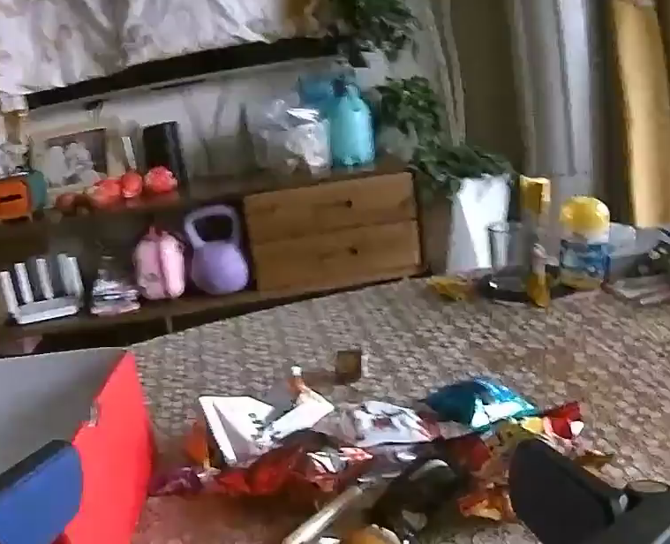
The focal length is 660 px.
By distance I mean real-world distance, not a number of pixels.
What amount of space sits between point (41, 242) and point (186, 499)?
1597mm

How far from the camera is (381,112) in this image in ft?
6.582

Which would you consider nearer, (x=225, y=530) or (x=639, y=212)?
(x=225, y=530)

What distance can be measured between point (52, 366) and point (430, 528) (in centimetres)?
34.4

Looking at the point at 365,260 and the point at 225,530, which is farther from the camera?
the point at 365,260

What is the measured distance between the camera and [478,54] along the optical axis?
2.032m

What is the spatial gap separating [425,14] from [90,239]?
1.251 m

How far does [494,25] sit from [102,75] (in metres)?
1.283

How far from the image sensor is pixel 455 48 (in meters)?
2.019

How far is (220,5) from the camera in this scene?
1.928m

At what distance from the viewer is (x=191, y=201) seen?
185.5cm

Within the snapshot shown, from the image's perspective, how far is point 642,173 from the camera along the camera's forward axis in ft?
5.786

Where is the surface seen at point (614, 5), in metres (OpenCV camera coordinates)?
(0.816, -0.769, 1.683)

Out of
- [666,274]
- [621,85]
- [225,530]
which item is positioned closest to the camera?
[225,530]

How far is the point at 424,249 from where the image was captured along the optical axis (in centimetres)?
196.5

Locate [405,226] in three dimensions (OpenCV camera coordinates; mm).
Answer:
(208, -134, 1940)

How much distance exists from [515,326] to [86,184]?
1.670 meters

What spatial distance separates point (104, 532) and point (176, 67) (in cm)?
180.9

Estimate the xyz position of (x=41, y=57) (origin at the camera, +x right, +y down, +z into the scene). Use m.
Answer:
(-0.965, -0.721, 1.968)

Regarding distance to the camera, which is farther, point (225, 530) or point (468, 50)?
point (468, 50)

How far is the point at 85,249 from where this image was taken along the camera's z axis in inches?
76.44

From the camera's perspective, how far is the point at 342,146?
197.6 cm

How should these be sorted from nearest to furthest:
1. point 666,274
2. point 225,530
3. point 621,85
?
1. point 225,530
2. point 666,274
3. point 621,85
